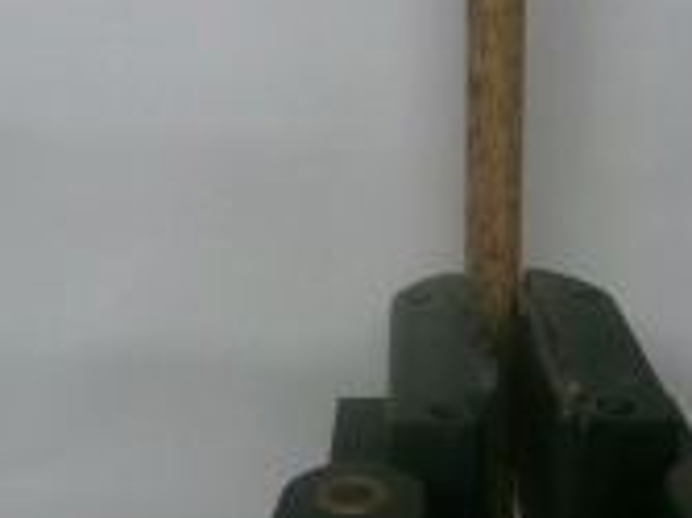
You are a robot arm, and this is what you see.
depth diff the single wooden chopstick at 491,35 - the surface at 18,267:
-1.5 inches
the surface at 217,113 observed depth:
5.0 inches
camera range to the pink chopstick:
no pink chopstick in this image
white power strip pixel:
not in this picture
